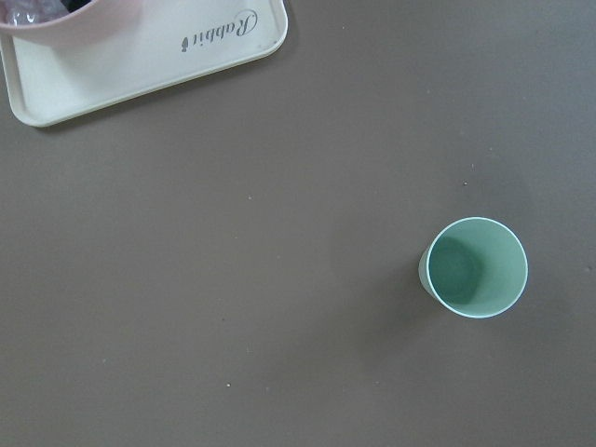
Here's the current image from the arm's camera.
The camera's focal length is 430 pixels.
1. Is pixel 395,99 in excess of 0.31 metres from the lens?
yes
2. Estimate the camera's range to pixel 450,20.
0.447 metres
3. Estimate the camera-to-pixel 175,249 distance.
0.433 metres
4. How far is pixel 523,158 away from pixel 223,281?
0.318 metres
